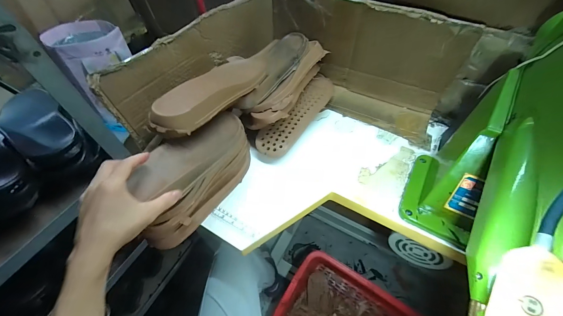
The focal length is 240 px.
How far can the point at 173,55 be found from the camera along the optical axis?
50.1 centimetres

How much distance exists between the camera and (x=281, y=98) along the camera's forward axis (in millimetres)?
554

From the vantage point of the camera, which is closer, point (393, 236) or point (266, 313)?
point (393, 236)

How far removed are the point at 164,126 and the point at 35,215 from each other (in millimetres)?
261

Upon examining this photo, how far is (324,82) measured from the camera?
663 mm

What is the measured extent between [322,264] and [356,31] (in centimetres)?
86.4

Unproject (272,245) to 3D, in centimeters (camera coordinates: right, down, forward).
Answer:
(-4.1, 38.5, 104.6)

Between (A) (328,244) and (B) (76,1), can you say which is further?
(A) (328,244)

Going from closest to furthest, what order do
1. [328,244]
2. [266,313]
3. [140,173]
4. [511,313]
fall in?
[511,313], [140,173], [266,313], [328,244]

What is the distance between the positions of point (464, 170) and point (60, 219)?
27.15 inches

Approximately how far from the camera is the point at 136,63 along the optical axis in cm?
44.8

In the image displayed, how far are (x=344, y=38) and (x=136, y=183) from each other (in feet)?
1.93

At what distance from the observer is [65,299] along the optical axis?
0.861 ft

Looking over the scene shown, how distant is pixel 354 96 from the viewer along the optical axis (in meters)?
0.70

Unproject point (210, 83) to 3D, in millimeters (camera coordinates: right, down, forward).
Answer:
(-145, -154, 491)

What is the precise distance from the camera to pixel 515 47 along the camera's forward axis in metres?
0.47

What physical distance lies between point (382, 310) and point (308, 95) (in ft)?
2.79

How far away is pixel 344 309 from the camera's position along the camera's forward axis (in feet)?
2.95

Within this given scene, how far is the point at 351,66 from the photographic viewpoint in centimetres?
67.1

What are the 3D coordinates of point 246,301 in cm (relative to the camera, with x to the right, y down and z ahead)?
(-7.8, 31.8, 53.1)

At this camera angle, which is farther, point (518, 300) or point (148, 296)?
point (148, 296)

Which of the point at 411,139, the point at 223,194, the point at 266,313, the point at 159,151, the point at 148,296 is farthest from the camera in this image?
the point at 266,313

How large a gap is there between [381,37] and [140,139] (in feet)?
1.97
